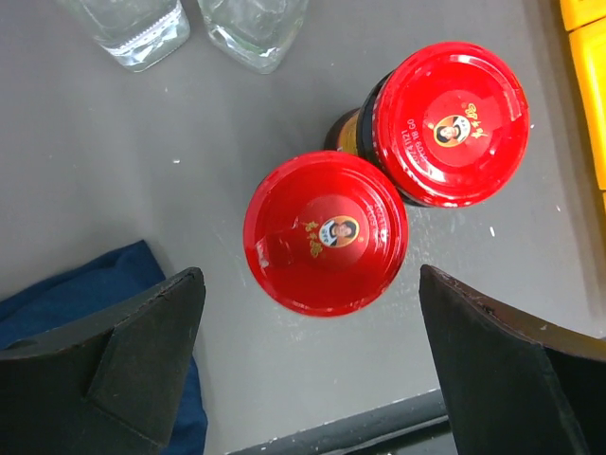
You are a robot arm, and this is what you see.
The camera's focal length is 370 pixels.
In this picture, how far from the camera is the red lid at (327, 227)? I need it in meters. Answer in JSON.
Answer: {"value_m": 0.141}
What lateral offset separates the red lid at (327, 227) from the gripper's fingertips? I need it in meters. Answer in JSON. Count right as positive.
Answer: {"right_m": 0.006}
